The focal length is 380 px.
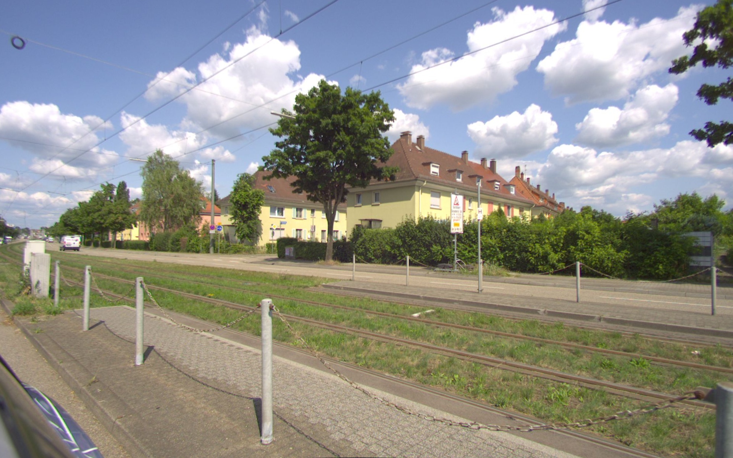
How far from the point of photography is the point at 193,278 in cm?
1729

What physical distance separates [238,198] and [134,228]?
41.9 meters

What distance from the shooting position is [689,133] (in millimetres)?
14744

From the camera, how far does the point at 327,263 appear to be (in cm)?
2596

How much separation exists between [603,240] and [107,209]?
3163 inches

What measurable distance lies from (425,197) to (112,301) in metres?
25.4

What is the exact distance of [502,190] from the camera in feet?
150

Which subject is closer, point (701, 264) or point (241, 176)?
point (701, 264)

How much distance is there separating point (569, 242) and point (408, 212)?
47.0 feet

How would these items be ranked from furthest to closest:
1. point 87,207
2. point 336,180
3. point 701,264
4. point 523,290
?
1. point 87,207
2. point 336,180
3. point 701,264
4. point 523,290

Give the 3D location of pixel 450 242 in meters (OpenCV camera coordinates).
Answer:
(5.29, 0.88, 22.52)

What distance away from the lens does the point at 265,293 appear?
11.7 metres

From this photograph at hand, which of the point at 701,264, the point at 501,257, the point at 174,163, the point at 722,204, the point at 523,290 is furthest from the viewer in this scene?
the point at 174,163

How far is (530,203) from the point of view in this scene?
159 ft

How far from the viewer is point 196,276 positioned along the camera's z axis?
58.1 ft

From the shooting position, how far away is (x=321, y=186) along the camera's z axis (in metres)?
24.7

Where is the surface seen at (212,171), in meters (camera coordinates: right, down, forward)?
(-17.05, -6.29, 43.92)

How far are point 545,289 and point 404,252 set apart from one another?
1105cm

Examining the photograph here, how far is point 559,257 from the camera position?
18.5m

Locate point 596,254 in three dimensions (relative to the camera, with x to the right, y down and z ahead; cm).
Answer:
(1075, 118, 1738)

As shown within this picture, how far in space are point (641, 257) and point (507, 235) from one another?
5.92 metres

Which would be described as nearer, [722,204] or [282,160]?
[282,160]

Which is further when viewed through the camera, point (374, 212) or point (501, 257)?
point (374, 212)
